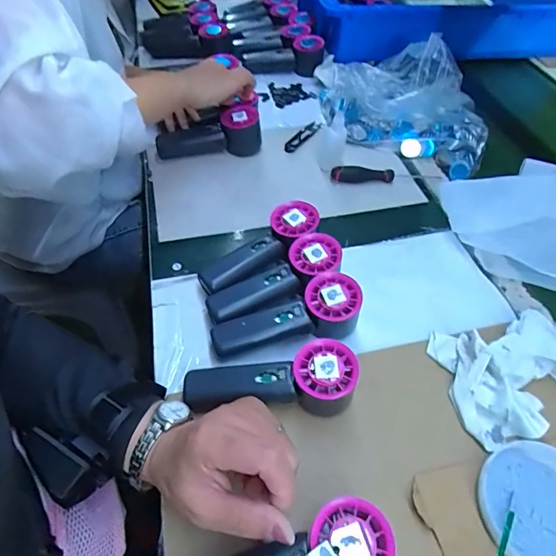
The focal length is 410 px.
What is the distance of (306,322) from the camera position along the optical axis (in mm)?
413

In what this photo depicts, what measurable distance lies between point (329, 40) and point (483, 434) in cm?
83.6

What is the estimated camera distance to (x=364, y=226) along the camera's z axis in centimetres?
55.6

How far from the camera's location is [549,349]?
41.1 cm

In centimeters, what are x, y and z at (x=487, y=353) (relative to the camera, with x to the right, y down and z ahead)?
(20.4, 7.4, 40.2)

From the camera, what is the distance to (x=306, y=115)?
0.71 meters

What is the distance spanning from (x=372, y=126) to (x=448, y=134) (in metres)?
0.12

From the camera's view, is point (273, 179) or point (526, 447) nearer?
point (526, 447)

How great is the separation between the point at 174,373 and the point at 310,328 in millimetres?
143

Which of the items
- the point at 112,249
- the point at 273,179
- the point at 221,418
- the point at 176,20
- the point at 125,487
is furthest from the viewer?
the point at 176,20

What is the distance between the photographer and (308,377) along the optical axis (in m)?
0.36

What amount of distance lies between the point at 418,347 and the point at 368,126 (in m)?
0.40

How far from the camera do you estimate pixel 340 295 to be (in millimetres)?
412

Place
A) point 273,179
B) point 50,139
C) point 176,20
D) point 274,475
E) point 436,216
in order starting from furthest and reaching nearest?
point 176,20 → point 273,179 → point 436,216 → point 50,139 → point 274,475

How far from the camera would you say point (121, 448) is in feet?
1.07

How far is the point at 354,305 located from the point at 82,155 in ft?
0.96

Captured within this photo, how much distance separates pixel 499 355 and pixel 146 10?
109.7 centimetres

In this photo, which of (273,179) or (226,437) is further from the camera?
(273,179)

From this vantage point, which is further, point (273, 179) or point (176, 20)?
point (176, 20)

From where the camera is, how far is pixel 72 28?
0.40 meters

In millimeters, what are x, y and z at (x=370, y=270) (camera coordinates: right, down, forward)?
(114, -9, 510)

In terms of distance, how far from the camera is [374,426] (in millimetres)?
468

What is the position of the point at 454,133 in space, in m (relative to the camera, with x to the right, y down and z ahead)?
(0.280, -0.229, 0.655)
